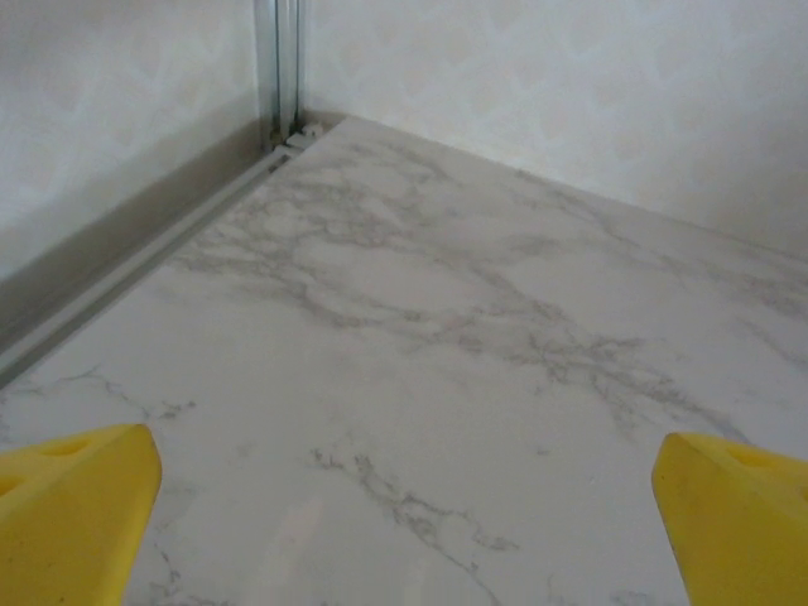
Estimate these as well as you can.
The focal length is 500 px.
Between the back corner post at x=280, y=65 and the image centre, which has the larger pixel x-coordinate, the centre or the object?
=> the centre
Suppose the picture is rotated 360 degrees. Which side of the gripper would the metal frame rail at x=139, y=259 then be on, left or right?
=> left
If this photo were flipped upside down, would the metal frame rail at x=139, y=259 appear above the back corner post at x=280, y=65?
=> yes
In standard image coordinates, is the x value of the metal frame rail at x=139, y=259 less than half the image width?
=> yes
